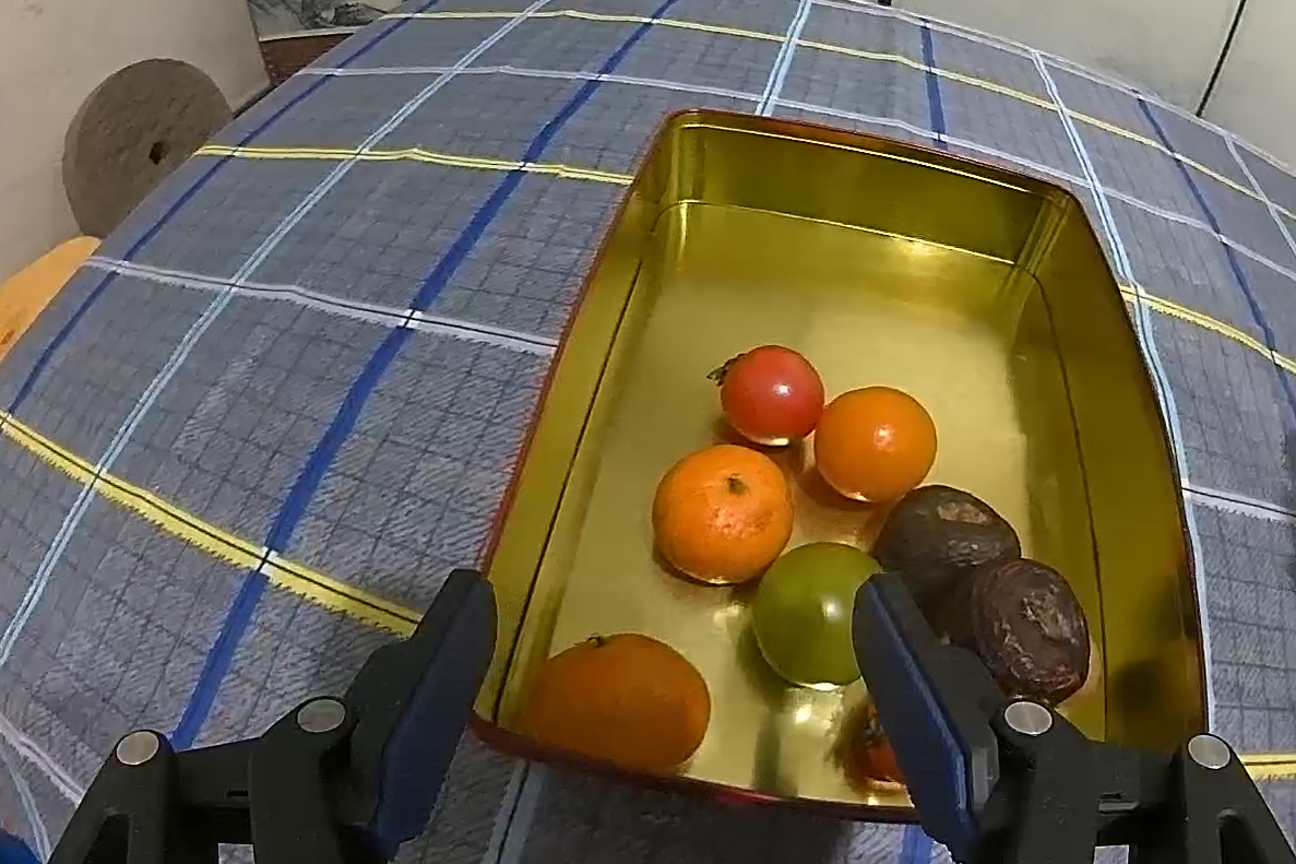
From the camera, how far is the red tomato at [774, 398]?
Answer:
Somewhere near 20 centimeters.
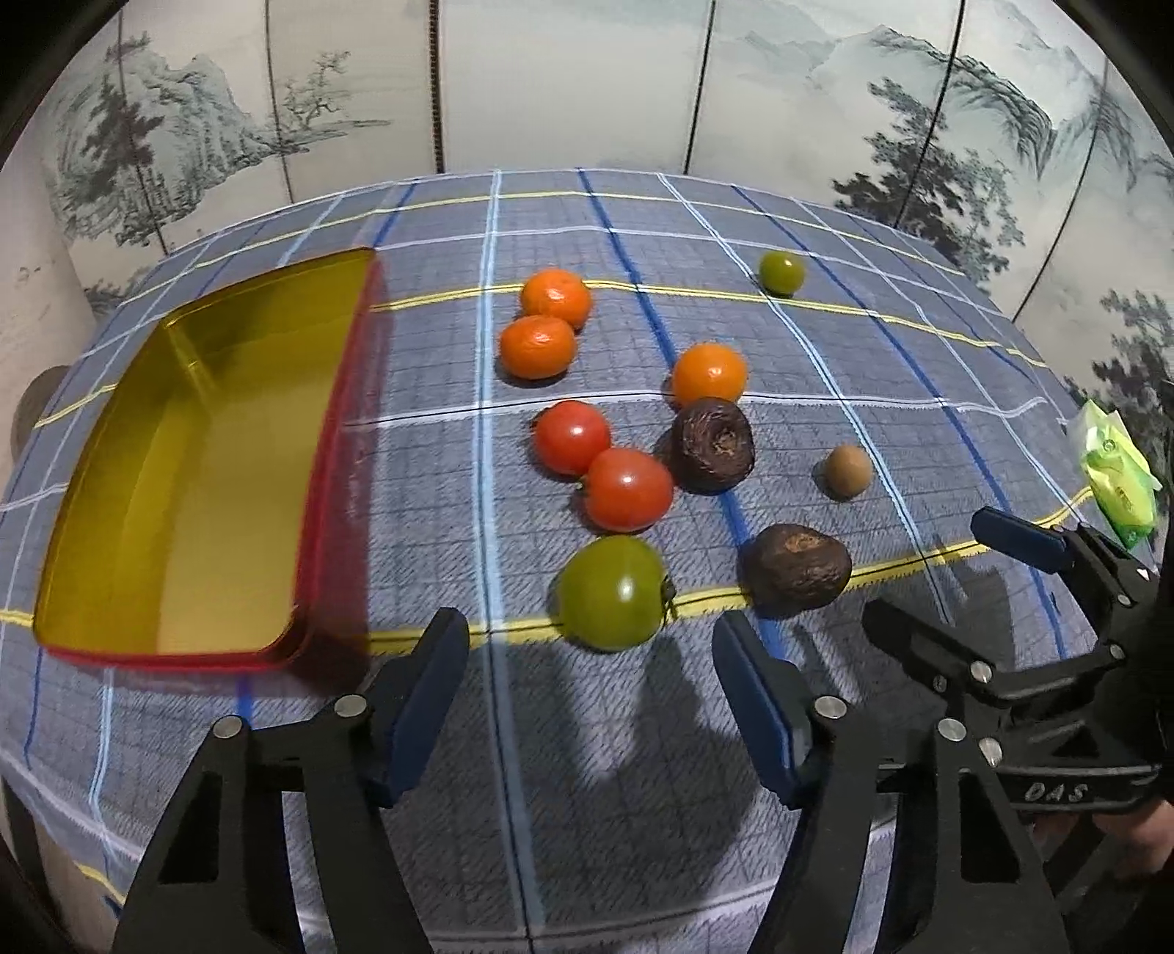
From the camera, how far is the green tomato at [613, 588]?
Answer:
Somewhere near 13 centimeters.
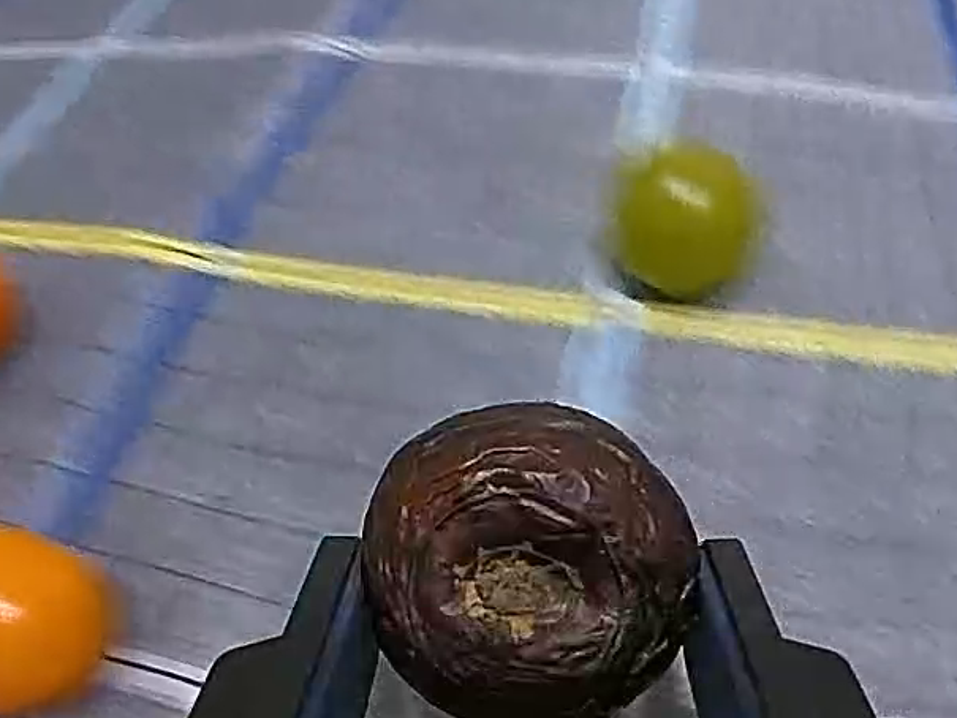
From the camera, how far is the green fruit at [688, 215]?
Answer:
Somewhere near 21 centimeters.
